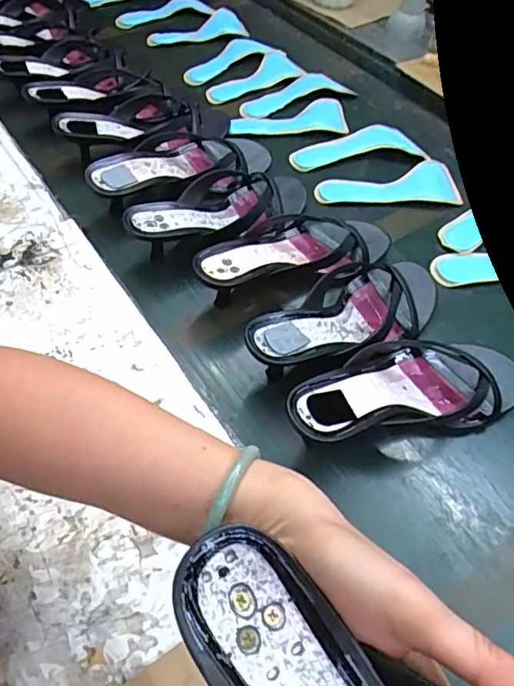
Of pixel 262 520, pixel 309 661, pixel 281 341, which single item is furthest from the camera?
pixel 281 341

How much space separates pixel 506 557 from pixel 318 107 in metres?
0.706

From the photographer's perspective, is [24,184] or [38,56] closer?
[24,184]

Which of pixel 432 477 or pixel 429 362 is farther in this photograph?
pixel 429 362

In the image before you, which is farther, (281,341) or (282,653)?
(281,341)

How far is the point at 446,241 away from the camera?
66.8cm

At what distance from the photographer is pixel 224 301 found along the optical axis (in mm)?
584

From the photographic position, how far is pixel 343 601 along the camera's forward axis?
22.8 centimetres

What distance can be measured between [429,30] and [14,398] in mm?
1087

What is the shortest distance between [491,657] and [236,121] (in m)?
0.765

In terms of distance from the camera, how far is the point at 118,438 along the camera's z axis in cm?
27.9

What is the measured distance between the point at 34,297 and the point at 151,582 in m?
0.298

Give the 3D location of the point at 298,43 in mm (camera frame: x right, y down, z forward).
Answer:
(89, -637, 1081)

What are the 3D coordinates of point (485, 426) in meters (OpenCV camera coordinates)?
(0.217, 0.078, 0.526)

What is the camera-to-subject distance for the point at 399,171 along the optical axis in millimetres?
760

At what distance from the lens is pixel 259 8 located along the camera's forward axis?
1.090 m

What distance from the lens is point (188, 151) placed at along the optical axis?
708 millimetres

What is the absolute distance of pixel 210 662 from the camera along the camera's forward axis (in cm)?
22.3

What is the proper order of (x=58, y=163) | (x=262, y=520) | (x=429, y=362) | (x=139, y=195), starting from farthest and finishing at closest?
(x=58, y=163)
(x=139, y=195)
(x=429, y=362)
(x=262, y=520)

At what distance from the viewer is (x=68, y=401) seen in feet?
0.940

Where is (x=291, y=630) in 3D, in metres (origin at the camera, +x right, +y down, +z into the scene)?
(0.014, 0.120, 0.232)

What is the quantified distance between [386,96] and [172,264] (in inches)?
21.89

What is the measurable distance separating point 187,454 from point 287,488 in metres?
0.054
